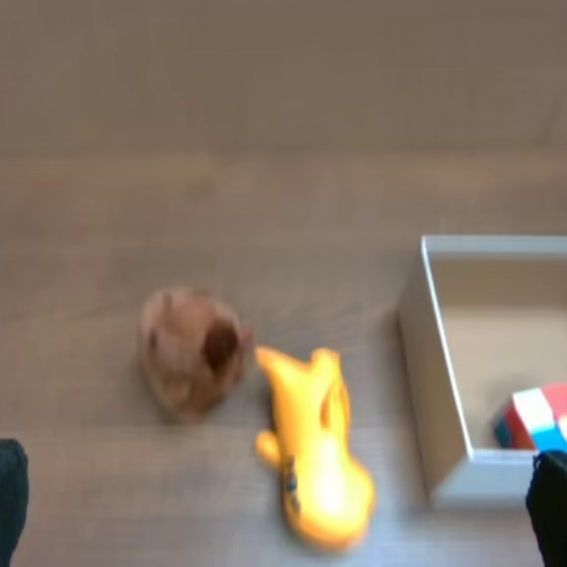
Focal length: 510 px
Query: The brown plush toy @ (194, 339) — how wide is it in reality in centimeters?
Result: 9.6
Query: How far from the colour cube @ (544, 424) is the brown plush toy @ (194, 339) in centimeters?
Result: 27.3
